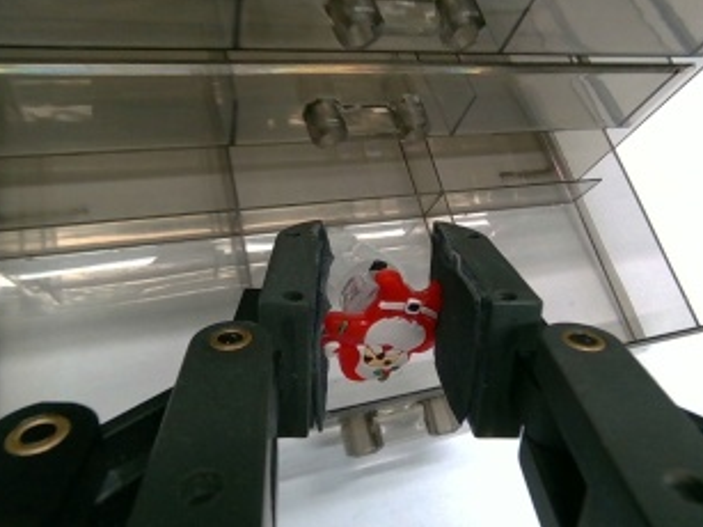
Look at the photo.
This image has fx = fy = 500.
How do point (534, 154) and point (340, 33) compare, which is closer to the camera? Point (340, 33)
Tell me how far into the scene point (429, 218) sits, measured from the camera. Roughly is fine. Spell it out. Eight inches
Where along the depth axis is point (470, 463), counting from the camera? Roughly is fine. Spell it out. Six inches
